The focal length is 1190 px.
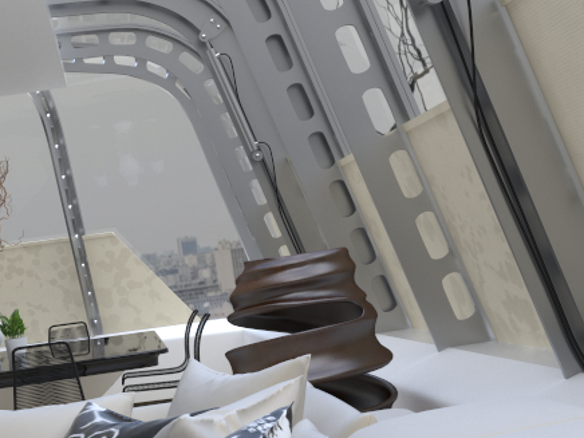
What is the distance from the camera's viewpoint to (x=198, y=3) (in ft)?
26.9

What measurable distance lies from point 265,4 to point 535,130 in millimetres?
3458

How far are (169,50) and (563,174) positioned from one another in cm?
712

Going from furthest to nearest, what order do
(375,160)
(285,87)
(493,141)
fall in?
1. (285,87)
2. (375,160)
3. (493,141)

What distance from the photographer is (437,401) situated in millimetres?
4356

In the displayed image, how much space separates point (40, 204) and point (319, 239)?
4367mm

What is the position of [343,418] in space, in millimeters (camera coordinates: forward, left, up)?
(2674, -117, -454)

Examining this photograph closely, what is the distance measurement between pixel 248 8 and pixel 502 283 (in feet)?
8.75

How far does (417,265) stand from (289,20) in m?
2.06

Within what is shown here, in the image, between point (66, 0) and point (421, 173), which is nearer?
point (421, 173)

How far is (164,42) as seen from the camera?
10.2 m

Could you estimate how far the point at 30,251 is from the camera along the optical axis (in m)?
11.8

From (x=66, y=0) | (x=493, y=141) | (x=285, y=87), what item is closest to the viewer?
(x=493, y=141)

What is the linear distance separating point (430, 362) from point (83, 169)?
278 inches

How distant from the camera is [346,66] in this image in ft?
17.2

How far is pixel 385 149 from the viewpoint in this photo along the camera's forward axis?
5252mm

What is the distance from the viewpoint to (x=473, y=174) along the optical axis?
4.58 meters

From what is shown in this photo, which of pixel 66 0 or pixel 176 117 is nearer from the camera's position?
pixel 66 0

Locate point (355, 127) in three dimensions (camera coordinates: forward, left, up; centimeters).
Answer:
(524, -28, 40)

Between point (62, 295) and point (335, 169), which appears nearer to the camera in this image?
point (335, 169)

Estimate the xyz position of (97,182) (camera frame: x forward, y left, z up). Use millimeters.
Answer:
(11618, 1876, 342)

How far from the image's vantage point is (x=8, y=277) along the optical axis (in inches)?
466

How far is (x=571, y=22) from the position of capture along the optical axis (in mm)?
3246
